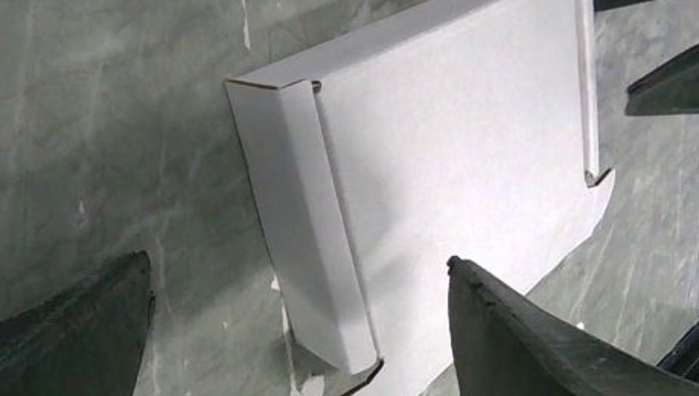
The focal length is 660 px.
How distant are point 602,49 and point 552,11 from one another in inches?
3.74

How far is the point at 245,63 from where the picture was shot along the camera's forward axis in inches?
6.39

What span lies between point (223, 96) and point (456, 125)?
0.07 meters

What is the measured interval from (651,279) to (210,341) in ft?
0.97

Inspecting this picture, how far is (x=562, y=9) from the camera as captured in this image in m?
0.21

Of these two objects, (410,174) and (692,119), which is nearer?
(410,174)

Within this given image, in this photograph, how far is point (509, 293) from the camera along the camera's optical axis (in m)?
0.12

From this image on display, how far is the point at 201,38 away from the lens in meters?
0.15

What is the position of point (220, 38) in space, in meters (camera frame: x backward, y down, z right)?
(-0.156, -0.038, -0.031)

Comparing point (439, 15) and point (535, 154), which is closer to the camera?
point (439, 15)

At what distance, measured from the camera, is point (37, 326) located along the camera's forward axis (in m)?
0.10

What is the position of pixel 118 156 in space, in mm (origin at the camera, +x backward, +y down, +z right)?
(-143, -9, -51)

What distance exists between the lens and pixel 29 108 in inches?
5.05

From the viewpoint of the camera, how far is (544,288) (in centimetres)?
29.3

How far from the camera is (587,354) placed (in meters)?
0.09

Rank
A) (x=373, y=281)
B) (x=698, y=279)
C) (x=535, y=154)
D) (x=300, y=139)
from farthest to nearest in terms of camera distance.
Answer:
1. (x=698, y=279)
2. (x=535, y=154)
3. (x=373, y=281)
4. (x=300, y=139)

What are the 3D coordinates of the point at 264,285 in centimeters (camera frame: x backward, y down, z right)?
(-18.0, 2.4, -2.4)

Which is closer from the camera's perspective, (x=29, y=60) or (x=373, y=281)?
(x=29, y=60)

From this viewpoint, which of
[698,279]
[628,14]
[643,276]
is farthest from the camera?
[698,279]

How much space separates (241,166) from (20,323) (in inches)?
3.03

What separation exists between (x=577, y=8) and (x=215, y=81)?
127mm

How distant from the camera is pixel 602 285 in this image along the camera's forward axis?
13.20 inches

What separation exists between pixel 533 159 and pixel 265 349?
0.10 metres
